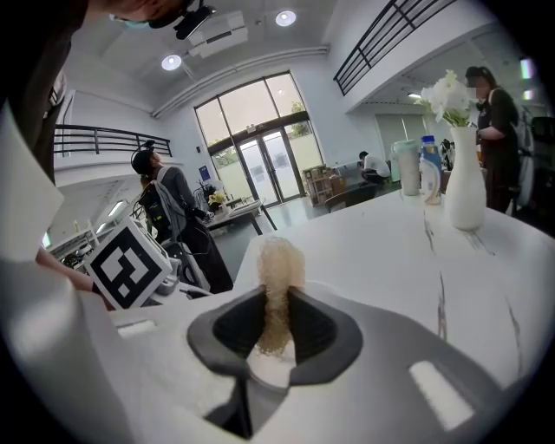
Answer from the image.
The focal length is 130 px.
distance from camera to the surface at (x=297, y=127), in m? Roughly 3.75 m.
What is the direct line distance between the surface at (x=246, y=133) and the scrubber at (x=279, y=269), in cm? Roughly 478 cm.
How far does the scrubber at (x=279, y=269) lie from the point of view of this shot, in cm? Roughly 10 cm.
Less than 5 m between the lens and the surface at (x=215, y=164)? Yep.
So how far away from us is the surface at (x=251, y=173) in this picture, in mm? Roughly 4123 mm.
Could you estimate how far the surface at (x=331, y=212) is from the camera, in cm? Roughly 121 cm.
